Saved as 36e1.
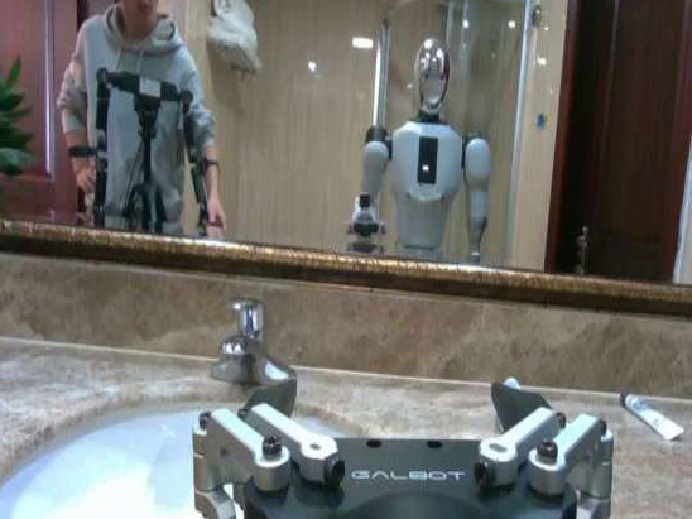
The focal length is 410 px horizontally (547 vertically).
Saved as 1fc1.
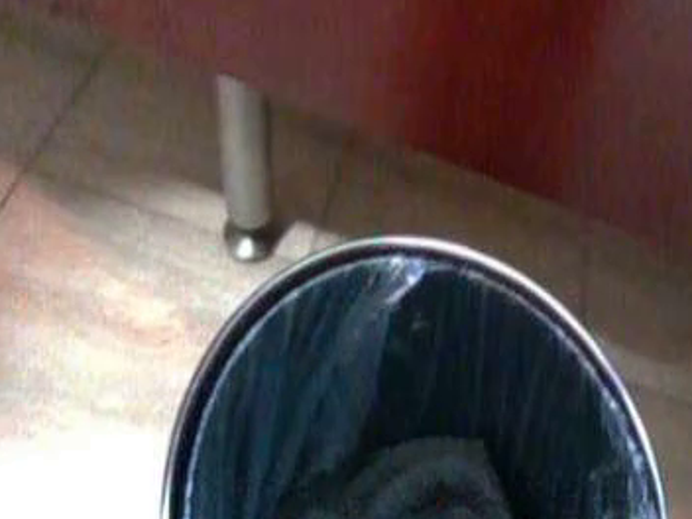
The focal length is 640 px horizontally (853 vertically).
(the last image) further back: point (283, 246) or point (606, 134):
Point (283, 246)
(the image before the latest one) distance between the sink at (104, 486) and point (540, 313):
0.299 meters
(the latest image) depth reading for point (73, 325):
0.644 meters
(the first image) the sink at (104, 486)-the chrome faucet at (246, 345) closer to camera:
The sink
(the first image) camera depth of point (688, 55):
0.553 meters
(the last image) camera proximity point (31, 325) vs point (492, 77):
Point (492, 77)
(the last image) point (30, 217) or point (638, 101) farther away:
Point (30, 217)
